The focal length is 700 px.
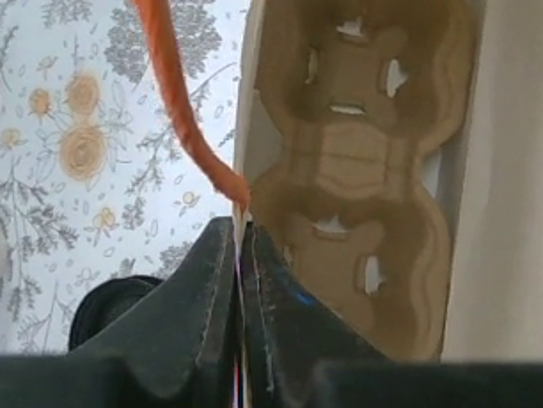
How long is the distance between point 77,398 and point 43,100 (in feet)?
1.643

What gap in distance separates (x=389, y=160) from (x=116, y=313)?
0.198 metres

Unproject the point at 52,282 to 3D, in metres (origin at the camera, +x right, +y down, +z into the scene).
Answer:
(-0.154, 0.055, 0.489)

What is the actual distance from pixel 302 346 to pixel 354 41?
1.087ft

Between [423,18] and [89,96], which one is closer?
[423,18]

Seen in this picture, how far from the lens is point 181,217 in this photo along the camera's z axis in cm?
45.1

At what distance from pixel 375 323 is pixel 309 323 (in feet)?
0.980

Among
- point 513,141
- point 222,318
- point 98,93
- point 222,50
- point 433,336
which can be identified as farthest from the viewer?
point 98,93

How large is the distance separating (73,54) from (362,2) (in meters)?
0.227

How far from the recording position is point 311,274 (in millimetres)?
394

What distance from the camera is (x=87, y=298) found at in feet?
1.433

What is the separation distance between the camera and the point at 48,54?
1.645ft

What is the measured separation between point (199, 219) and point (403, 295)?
0.142 metres

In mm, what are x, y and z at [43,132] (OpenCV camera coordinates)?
(-166, -52, 499)

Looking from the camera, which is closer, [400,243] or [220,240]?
[220,240]

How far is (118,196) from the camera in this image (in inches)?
18.57

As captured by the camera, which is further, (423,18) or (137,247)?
(137,247)

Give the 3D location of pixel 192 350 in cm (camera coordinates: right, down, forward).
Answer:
(-0.9, 1.7, 8.2)

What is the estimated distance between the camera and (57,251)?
489 mm

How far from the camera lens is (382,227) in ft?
1.271

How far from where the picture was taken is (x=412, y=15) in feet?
1.216

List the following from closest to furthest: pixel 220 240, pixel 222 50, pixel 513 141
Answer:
pixel 220 240 → pixel 513 141 → pixel 222 50

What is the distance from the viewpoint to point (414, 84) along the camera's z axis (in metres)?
0.382
